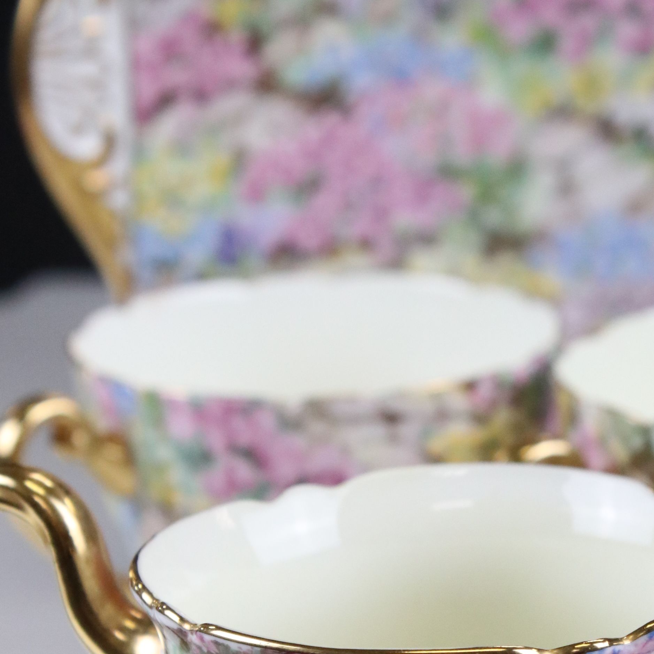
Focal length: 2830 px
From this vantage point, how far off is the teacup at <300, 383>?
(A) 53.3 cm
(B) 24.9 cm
A
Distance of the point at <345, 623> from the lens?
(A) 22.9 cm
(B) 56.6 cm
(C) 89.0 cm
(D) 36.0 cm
D
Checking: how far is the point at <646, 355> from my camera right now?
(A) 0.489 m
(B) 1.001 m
A
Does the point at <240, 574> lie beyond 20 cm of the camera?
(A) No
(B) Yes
B
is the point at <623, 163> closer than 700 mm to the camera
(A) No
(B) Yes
B
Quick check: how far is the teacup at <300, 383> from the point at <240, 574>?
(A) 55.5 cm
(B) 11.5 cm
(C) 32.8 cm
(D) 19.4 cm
D
